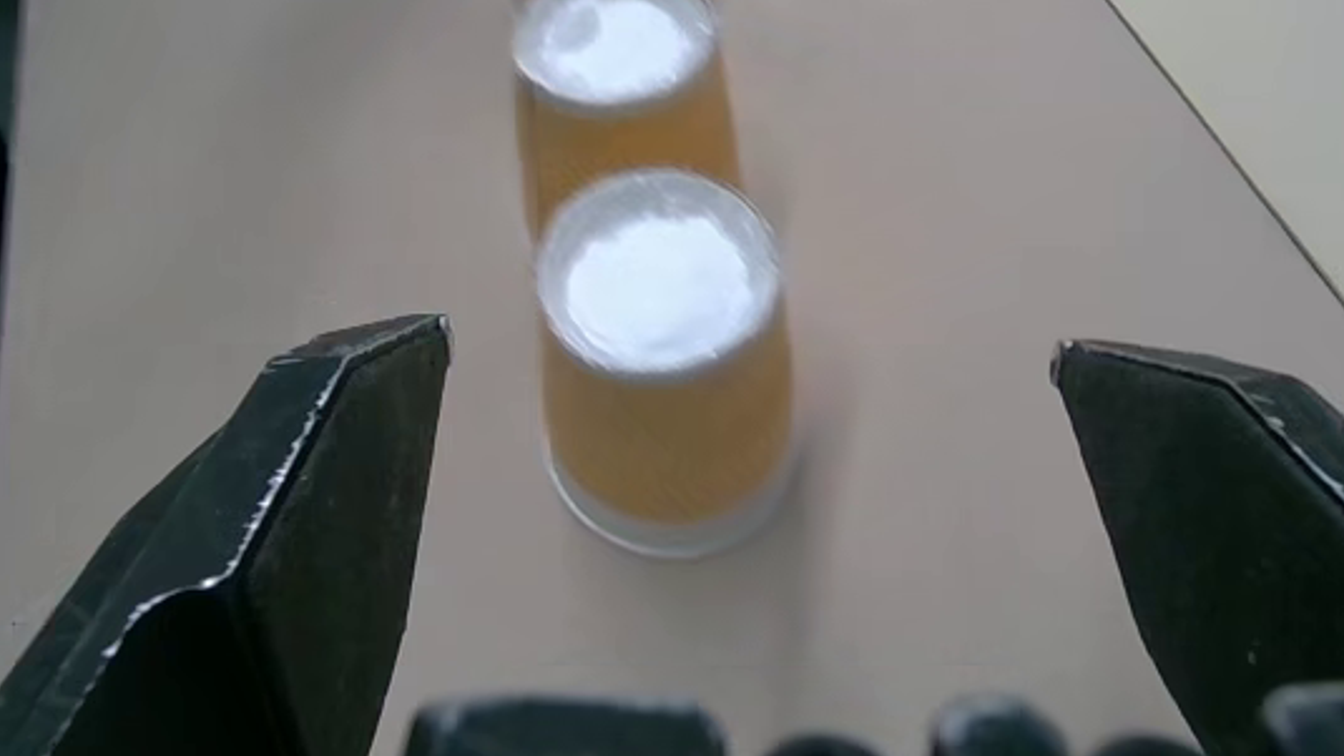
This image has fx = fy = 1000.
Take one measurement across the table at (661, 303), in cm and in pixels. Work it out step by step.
Real size: about 41.2 cm
Endpoints: (3, 303), (1340, 303)
Size in the image = 1340 - 3 = 1337 px
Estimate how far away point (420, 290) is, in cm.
30.6
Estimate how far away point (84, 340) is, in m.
0.30
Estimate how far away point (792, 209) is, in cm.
32.2
